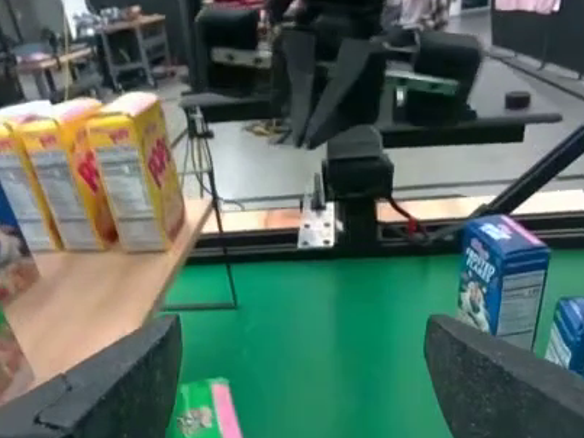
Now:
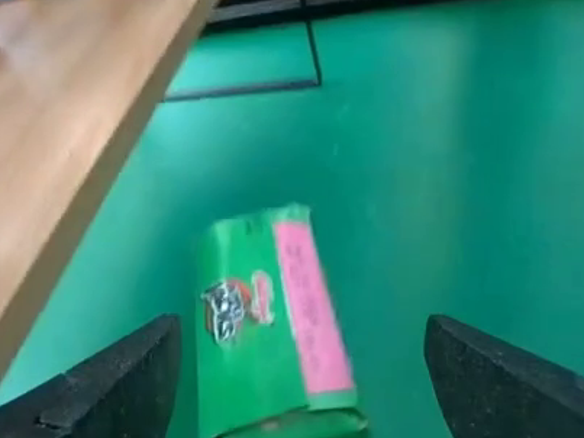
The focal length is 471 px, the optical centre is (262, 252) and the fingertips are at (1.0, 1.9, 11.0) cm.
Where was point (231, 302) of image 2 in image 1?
[192, 419]
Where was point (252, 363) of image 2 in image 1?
out of view
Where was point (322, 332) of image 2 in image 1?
[233, 429]
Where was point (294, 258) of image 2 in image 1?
[221, 400]
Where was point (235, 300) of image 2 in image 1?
[194, 418]
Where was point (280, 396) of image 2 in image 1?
out of view
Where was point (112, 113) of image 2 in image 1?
[131, 327]
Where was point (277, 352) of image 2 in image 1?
[212, 437]
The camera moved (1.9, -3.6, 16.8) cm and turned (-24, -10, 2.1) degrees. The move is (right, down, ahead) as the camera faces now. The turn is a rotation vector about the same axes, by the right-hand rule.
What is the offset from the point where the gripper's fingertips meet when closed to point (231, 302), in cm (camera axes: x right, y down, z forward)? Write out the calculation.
Same point in image 1: (192, 419)
Lens distortion: small
With the camera's turn undone = (192, 419) rotated by (24, 10, -2.1) degrees = (280, 215)
Disparity in y = 215 - 302 = -87 px
Pixels from centre = 215 - 252 = -37 px
Depth = (focal length * move down - pixels from centre * move ahead) / disparity = (471 * (-3.6) - (-37) * 16.8) / (-87) = (-1695.6 - (-621.6)) / (-87) = -1074 / (-87) = 12.3 cm
Right of the camera = (x - centre x) * depth / focal length = (231 - 262) * 12.3 / 471 = -0.8 cm
Down from the camera = (y - centre y) * depth / focal length = (302 - 252) * 12.3 / 471 = 1.3 cm
From the fingertips = (right, down, depth) - fingertips = (-0.8, 1.3, 12.3) - (1.0, 1.9, 11.0) = (-1.8, -0.6, 1.3) cm
Would the fingertips close on that exact spot? no
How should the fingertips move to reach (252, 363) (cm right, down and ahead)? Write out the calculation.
Same point in image 1: out of view, so can't triangulate
Depth by eye ~ 11.6 cm
Right of the camera = (x - centre x) * depth / focal length = (252 - 262) * 11.6 / 471 = -0.2 cm
Down from the camera = (y - centre y) * depth / focal length = (363 - 252) * 11.6 / 471 = 2.7 cm
From the fingertips = (right, down, depth) - fingertips = (-0.2, 2.7, 11.6) - (1.0, 1.9, 11.0) = (-1.2, 0.8, 0.6) cm
Would the fingertips close on that exact spot? yes
